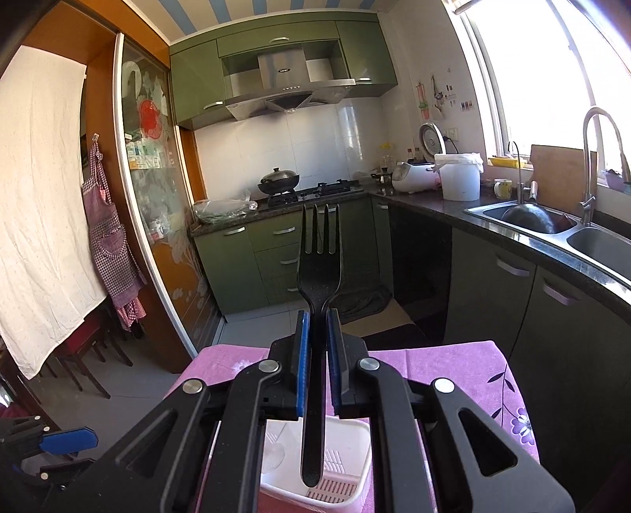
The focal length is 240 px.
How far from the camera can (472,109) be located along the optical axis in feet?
3.19

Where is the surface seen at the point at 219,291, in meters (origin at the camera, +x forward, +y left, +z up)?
(1.732, 0.708, -0.235)

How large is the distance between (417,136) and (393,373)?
6.299ft

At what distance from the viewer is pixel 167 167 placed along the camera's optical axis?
1338 mm

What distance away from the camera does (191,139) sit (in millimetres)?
1725

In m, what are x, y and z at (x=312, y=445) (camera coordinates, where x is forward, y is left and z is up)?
(0.075, 0.000, -0.072)

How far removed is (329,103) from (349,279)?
1546 millimetres

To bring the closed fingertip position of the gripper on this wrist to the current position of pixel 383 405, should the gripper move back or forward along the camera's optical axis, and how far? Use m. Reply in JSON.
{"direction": "back", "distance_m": 0.070}

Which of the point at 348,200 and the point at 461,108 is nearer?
the point at 461,108

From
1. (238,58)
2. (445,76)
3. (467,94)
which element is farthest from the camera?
(238,58)

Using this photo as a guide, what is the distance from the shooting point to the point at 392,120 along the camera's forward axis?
1801 mm

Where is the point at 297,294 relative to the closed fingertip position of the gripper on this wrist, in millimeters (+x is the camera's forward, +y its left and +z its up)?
(1691, 117, -224)

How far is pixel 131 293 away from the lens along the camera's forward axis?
1.01 meters

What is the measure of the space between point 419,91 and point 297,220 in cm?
136.1

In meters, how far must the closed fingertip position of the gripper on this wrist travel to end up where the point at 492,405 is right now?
0.31

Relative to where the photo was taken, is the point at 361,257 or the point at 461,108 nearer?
the point at 461,108

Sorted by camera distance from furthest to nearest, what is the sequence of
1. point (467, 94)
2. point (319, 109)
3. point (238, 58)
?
point (319, 109) > point (238, 58) > point (467, 94)

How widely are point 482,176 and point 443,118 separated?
50.6cm

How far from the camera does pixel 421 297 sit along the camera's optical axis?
1.19 m

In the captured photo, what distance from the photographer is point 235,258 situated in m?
1.65

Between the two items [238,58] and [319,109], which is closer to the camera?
[238,58]

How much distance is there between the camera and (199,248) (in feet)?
5.20

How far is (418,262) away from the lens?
45.15 inches

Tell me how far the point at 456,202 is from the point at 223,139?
185.8cm

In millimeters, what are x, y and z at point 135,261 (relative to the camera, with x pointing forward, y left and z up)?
(1015, 918, -4)

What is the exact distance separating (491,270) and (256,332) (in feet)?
5.02

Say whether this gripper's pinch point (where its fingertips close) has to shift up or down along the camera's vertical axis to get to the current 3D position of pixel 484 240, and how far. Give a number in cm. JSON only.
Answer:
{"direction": "up", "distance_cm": 9.8}
